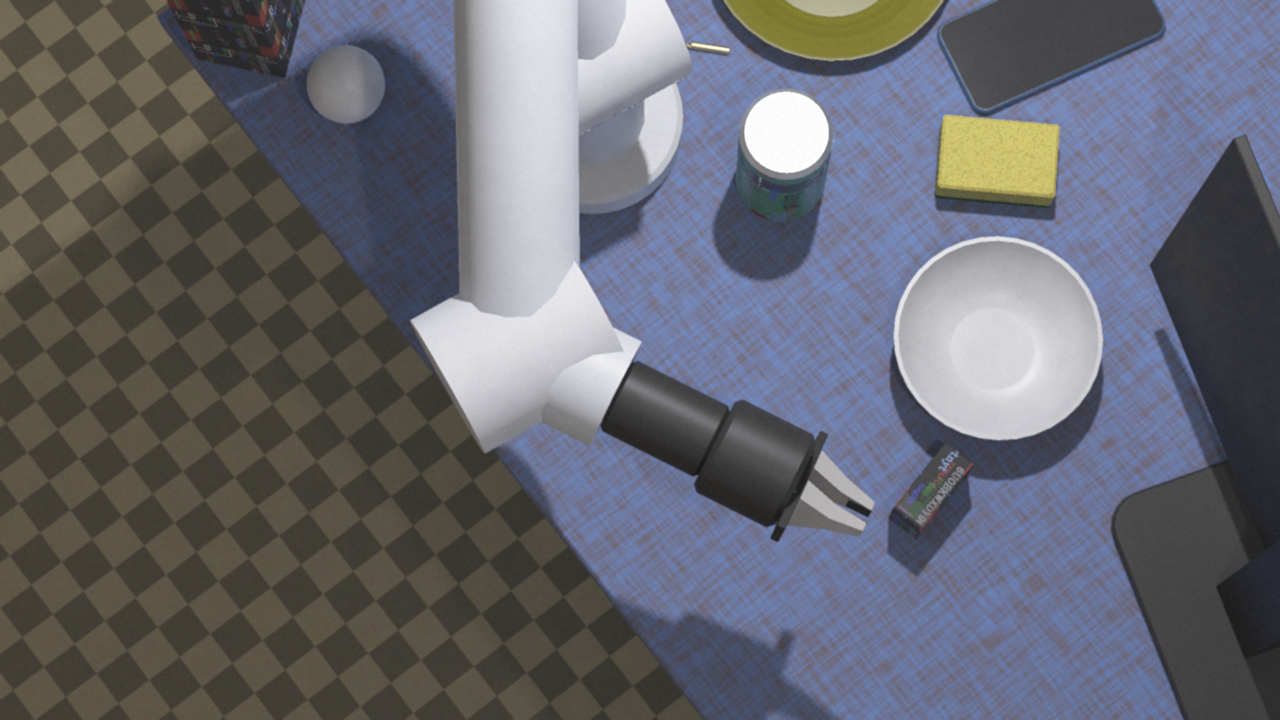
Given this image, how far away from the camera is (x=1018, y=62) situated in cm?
211.4

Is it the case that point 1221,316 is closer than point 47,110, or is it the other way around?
point 1221,316

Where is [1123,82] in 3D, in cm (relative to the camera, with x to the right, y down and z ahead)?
(35.9, -20.6, 211.9)

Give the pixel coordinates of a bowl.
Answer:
(998,338)

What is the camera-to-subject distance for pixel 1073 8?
2123 mm

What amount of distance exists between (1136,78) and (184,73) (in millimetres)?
1315

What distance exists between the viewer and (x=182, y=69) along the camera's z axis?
310.6 cm

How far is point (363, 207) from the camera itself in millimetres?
2105

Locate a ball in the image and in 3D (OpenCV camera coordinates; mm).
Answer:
(345, 84), at (-213, -200, 2067)

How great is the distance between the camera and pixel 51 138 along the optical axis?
121.68 inches

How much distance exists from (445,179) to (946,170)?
0.368 m

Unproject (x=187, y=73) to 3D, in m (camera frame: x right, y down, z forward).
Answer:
(-0.493, -0.312, 3.105)

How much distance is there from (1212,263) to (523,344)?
1.475 ft

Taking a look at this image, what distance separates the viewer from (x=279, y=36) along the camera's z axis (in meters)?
2.073

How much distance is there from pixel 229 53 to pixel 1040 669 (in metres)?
0.739

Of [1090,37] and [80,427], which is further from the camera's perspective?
[80,427]

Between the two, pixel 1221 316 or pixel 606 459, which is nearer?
pixel 1221 316

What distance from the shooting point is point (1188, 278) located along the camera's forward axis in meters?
1.920

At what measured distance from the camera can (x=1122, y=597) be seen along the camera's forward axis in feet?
6.682
